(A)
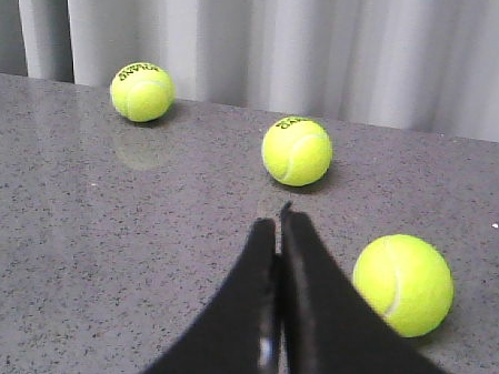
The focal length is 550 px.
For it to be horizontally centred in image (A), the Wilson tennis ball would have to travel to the right.
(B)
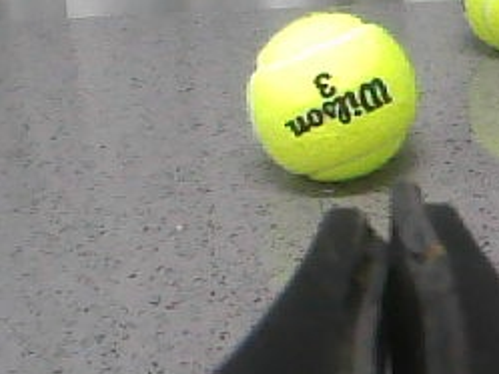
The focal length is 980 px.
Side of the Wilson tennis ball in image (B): right.
